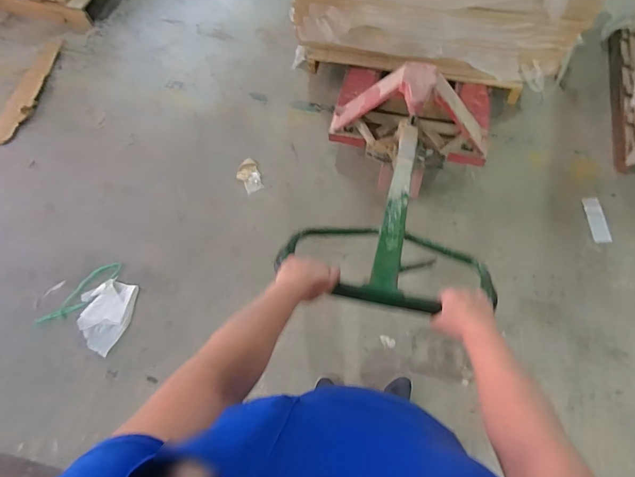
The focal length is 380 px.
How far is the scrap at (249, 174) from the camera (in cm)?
168.2
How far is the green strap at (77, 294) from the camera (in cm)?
146.6
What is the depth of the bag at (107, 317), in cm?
140.5
